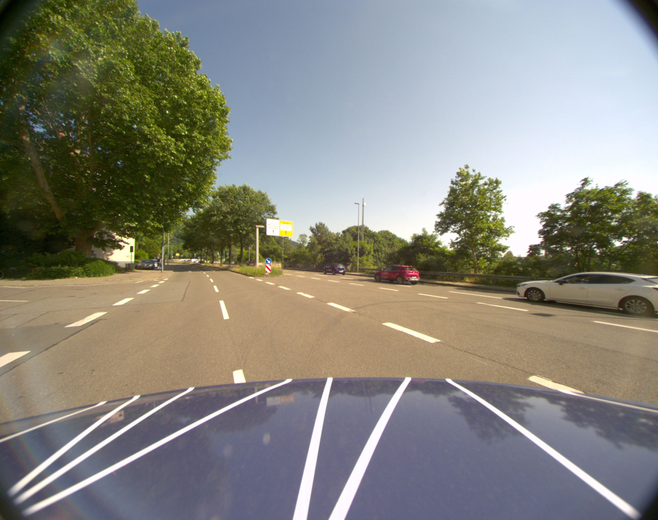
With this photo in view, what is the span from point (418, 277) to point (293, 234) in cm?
2450

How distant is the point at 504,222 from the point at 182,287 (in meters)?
26.7

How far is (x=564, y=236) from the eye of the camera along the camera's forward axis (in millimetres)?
13900

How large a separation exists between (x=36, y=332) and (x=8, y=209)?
63.4 feet

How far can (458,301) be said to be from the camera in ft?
33.9

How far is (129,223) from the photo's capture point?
57.4 ft

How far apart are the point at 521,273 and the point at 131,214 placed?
2935 centimetres

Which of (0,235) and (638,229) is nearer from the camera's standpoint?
(638,229)

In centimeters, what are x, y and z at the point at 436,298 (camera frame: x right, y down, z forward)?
(515, 173, 1124)

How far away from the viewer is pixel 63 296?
33.9ft

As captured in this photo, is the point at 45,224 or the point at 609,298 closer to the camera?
the point at 609,298

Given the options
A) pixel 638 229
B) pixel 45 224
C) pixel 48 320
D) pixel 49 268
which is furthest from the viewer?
pixel 45 224

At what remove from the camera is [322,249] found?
47.2m

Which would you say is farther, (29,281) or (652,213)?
(29,281)

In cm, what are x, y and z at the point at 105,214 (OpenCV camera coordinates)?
(-1644, -355, 1693)

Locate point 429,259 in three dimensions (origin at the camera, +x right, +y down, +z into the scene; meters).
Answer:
(10.13, -0.34, 23.70)

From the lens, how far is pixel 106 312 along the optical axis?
7291 mm

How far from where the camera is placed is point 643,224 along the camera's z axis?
1145cm

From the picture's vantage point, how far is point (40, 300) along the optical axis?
928cm

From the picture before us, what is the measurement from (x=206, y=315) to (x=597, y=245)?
68.5 feet

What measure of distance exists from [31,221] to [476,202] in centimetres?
3775

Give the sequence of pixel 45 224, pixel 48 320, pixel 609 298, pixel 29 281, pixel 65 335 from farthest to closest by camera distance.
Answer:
pixel 45 224
pixel 29 281
pixel 609 298
pixel 48 320
pixel 65 335

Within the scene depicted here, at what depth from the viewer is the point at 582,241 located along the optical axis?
13.3m
